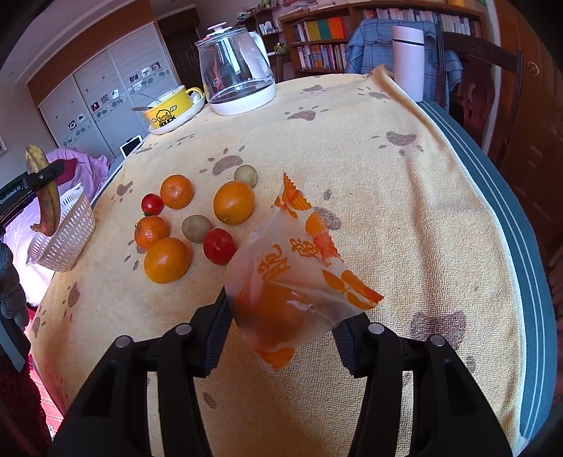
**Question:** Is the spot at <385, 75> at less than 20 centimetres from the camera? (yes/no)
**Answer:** No.

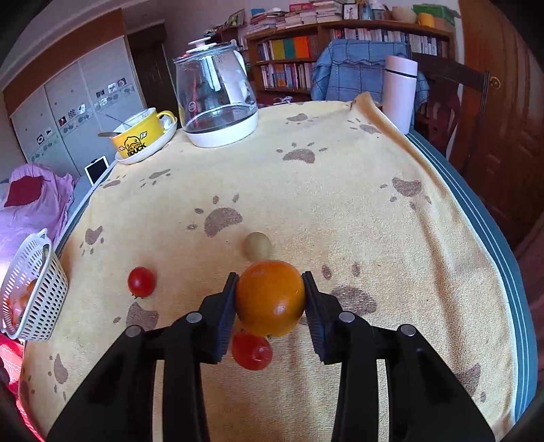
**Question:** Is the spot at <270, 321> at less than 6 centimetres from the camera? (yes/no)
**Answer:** No.

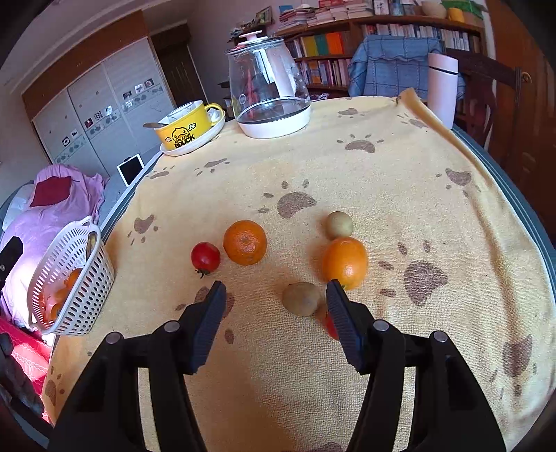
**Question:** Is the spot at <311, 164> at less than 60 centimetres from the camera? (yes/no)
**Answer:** Yes.

